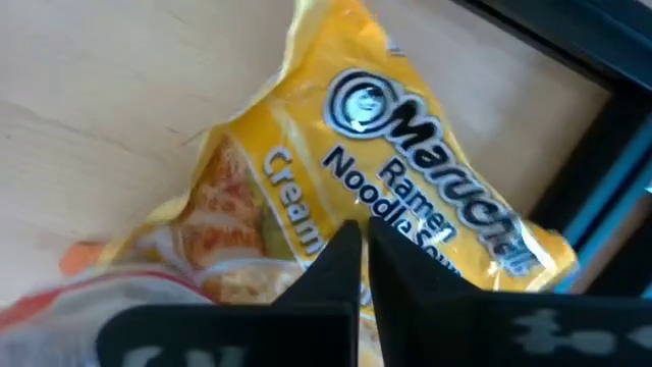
**Question:** Give the depth of the spot at (409, 250) relative to the camera. Use meters. Just the number.
**Answer:** 0.080

**Question:** What's the depth to the spot at (151, 148)? Use meters. Just the number.
**Answer:** 0.129

**Question:** Am I right that the spot at (285, 110) is closer to the camera than the spot at (622, 141), or not?
**Answer:** Yep

**Question:** does the spot at (320, 87) sit closer to the lens than the spot at (325, 266) does
**Answer:** Nope

**Question:** distance the spot at (320, 87) and the spot at (409, 250)
Use meters. Just the number.
**Answer:** 0.053

**Question:** Distance from the spot at (285, 110) to the spot at (325, 266)? Use meters. Just the number.
**Answer:** 0.052

